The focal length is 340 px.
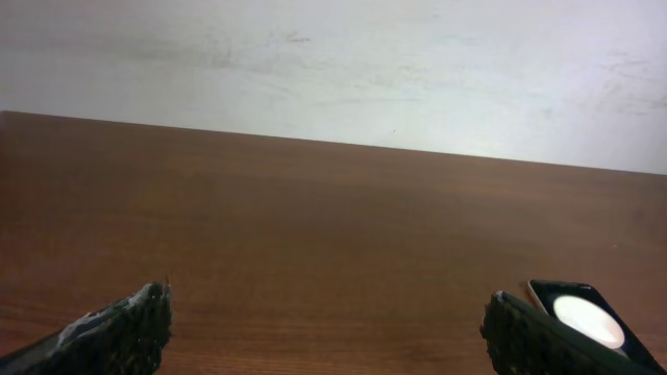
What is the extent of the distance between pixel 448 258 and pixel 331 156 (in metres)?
0.274

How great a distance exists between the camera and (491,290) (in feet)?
1.153

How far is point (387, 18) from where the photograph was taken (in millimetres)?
526

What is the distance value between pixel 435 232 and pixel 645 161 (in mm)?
542

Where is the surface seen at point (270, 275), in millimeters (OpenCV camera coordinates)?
(-64, 88, 338)

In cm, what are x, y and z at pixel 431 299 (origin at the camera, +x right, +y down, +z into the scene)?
(9.7, 11.0, 33.3)

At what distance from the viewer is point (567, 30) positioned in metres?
0.535

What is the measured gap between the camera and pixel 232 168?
517 millimetres

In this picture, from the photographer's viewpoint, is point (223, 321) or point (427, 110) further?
point (427, 110)

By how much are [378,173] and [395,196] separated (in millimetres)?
68

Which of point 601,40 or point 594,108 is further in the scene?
point 594,108

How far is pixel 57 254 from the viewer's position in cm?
33.0

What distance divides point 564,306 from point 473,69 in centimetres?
39.4

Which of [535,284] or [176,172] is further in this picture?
[176,172]

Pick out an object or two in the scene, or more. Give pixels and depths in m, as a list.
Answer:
- pale wall [334, 63]: 0.560 m

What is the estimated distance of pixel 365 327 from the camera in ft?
0.973

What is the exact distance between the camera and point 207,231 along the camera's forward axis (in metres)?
0.385

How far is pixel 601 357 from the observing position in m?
0.061
